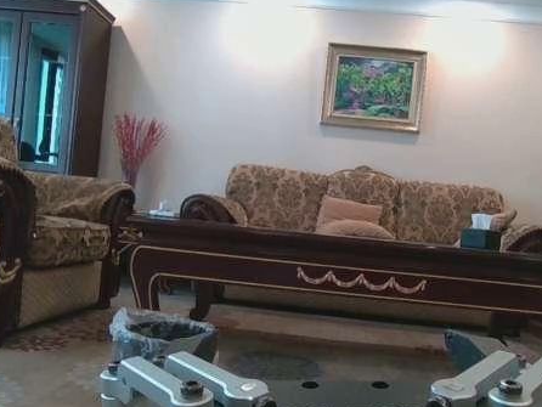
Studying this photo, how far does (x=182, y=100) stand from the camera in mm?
4027

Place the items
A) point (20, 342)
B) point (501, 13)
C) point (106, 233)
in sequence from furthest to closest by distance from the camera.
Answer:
1. point (501, 13)
2. point (106, 233)
3. point (20, 342)

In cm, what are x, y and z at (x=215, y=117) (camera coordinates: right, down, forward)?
(-44.4, -70.0, 398.1)

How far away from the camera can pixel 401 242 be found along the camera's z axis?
63.37 inches

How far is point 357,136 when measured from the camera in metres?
3.818

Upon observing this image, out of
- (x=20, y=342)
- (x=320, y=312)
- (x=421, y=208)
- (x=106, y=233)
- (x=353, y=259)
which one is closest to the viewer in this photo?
(x=353, y=259)

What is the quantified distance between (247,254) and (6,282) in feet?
2.790

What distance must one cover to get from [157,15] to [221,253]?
3043 millimetres

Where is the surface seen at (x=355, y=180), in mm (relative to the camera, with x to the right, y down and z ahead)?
(635, -171, 3549)

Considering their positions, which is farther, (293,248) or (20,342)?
(20,342)

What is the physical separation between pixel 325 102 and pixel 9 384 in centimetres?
304.5

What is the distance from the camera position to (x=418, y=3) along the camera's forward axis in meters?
3.816

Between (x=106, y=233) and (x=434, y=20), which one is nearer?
(x=106, y=233)

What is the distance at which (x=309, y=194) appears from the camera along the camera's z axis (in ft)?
11.609

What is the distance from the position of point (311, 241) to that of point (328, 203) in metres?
1.820

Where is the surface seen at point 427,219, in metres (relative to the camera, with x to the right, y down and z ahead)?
(1.131, 0.115, 3.366)

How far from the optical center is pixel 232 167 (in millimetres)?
3935

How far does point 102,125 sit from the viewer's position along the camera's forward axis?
161.26 inches

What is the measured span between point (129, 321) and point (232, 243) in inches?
24.25

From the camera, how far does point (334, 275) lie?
1670 millimetres

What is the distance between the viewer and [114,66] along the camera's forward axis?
4.125 m

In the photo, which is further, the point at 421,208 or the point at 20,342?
the point at 421,208

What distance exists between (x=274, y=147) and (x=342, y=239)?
2351 millimetres
